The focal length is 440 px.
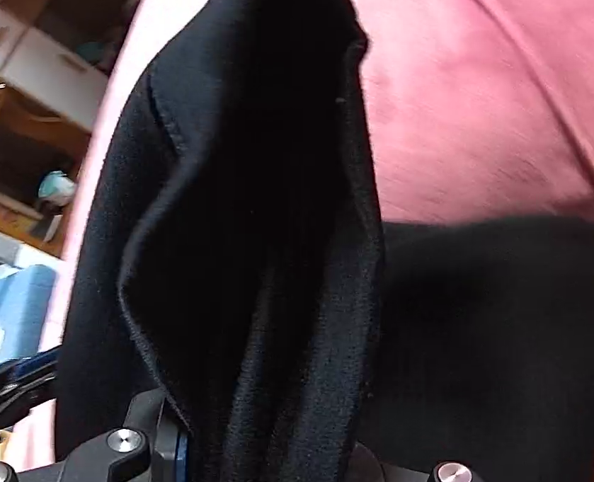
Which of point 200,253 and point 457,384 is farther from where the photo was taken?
point 457,384

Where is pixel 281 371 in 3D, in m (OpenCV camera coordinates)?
(-0.003, 0.027, 0.086)

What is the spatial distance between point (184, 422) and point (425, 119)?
23.6 cm

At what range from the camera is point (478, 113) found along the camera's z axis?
0.793 feet

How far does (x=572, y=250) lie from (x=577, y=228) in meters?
0.012

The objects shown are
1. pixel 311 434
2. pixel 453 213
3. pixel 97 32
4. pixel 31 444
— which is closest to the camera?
pixel 311 434

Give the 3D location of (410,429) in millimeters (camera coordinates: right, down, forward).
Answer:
(53, 82, 176)

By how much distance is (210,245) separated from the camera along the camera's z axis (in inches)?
3.51

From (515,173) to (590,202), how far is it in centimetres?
4.7

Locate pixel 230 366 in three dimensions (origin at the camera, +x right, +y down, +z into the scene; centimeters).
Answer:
(-1.4, 2.8, 9.2)

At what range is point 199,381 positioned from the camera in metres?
0.090

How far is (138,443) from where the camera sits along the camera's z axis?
0.079 meters

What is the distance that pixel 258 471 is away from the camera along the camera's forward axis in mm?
80

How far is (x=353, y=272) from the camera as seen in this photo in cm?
8.4

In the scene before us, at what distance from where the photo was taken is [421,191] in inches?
9.80

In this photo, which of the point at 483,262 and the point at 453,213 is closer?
the point at 483,262

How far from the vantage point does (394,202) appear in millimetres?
257

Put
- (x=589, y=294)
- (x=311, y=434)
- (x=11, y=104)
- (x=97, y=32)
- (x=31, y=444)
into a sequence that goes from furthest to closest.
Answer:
1. (x=97, y=32)
2. (x=11, y=104)
3. (x=31, y=444)
4. (x=589, y=294)
5. (x=311, y=434)

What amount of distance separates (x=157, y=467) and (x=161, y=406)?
0.018 m

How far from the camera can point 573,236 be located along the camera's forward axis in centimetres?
17.4

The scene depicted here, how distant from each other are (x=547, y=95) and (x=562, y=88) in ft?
0.037

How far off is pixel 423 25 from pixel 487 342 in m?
0.235
